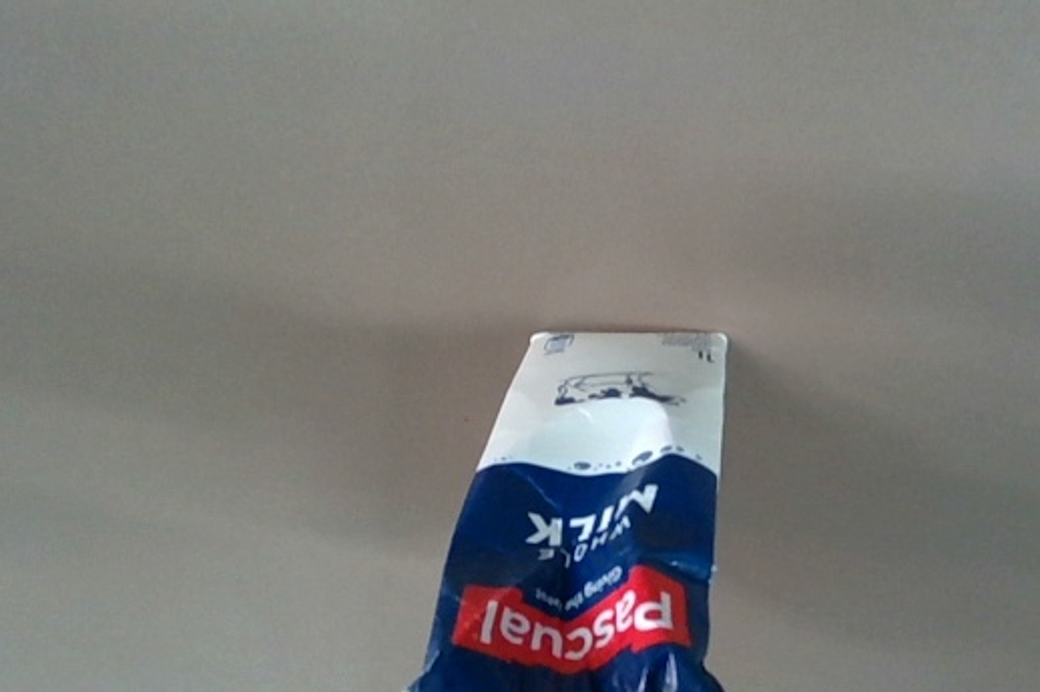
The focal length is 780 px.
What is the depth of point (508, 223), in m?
0.278
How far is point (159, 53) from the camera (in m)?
0.260
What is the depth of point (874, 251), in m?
0.271
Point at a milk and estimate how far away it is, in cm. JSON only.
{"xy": [589, 578], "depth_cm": 16.8}
